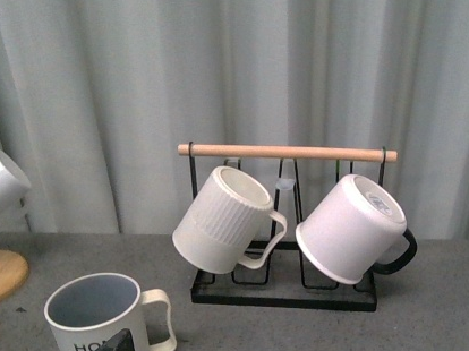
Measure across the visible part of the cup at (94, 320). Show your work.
Physical span ≈ 13.3 cm
Edges: (45, 303), (173, 349)
Span in pixels = √((173 − 45)² + (349 − 303)²) = 136 px
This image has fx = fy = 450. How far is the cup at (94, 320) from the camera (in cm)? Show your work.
Depth = focal length × physical span ÷ span in pixels = 450 × 13.3 ÷ 136 = 44.0 cm
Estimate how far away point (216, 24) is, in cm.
56.6
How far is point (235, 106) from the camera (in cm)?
62.7
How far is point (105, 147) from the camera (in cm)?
65.6
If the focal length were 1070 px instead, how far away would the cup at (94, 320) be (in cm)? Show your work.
Depth = focal length × physical span ÷ span in pixels = 1070 × 13.3 ÷ 136 = 104.6 cm
